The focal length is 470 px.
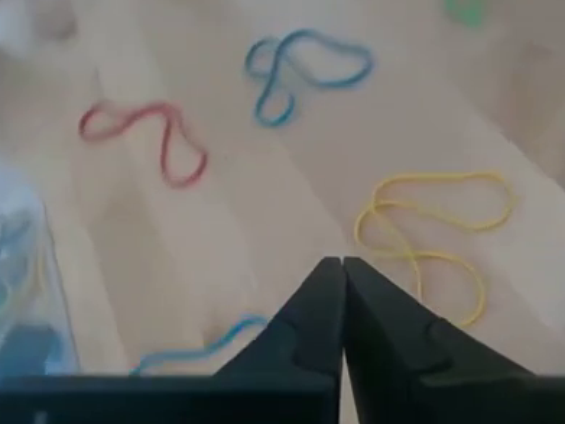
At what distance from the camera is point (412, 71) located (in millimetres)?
266

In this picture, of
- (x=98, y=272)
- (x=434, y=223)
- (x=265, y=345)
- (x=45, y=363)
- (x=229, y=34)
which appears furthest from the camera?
(x=229, y=34)

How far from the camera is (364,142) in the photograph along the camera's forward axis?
0.850 ft

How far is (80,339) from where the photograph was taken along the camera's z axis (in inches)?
11.22

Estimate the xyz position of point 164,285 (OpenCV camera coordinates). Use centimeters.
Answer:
(-6.8, 4.3, 27.6)

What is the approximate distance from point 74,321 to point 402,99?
236mm

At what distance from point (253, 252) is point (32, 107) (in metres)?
0.268

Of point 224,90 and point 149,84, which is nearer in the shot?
point 224,90

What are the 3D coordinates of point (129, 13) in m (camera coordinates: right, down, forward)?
(-0.131, -0.170, 0.406)

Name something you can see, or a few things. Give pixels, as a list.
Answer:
- yellow band (418, 253)

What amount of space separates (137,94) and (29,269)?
14.5 centimetres

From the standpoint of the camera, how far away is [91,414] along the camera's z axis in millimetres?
35

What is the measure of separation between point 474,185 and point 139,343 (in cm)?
19.8

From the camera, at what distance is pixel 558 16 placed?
24.2cm

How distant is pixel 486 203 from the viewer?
219 mm

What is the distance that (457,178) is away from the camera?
0.229 meters

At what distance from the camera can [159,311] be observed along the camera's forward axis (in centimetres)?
26.9

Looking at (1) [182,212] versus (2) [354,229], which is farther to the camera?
(1) [182,212]
